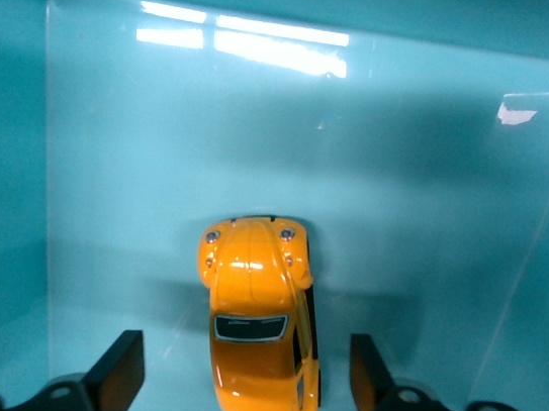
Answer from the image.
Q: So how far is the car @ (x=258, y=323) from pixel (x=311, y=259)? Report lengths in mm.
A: 44 millimetres
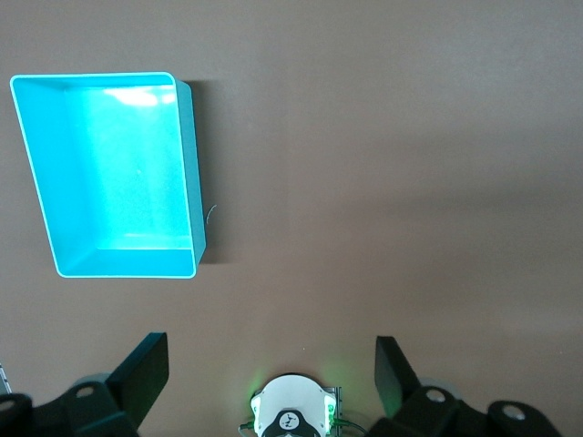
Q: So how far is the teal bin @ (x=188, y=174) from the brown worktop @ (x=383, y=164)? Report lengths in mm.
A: 336 millimetres
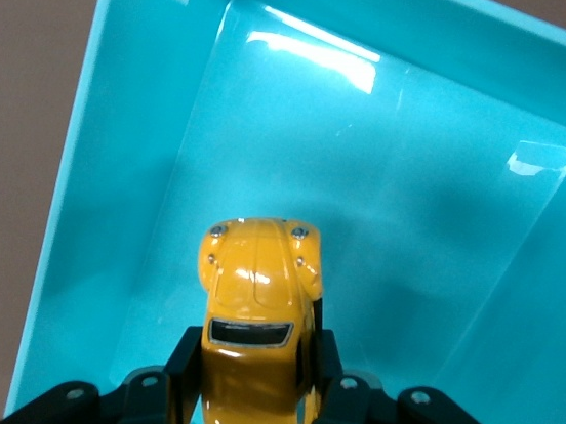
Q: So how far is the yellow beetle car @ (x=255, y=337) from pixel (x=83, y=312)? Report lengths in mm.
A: 161 millimetres
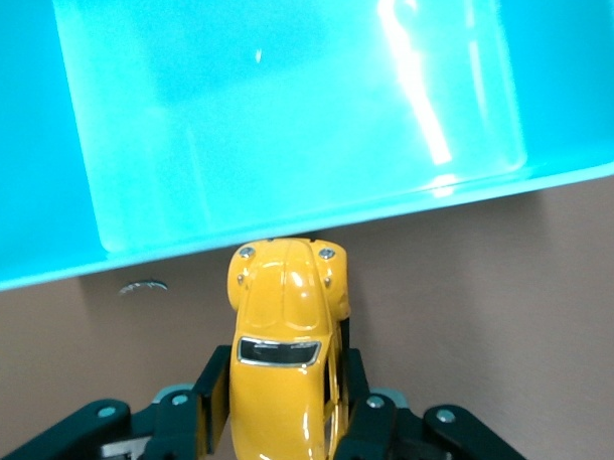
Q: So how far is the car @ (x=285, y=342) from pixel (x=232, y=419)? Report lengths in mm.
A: 34 millimetres
